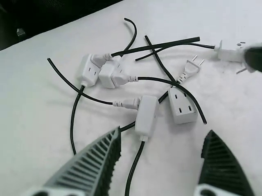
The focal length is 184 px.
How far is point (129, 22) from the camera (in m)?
0.380
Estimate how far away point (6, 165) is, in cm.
26.0
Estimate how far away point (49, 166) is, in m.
0.246
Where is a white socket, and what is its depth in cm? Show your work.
Pixel: (182, 106)
Edge pixels: (179, 90), (187, 122)
Span in the image = √((187 − 179)² + (122 − 90)²) = 33 px
True span ≈ 4.4 cm
Depth = focal length × true span ÷ span in the image = 184 × 4.4 ÷ 33 = 24.5 cm
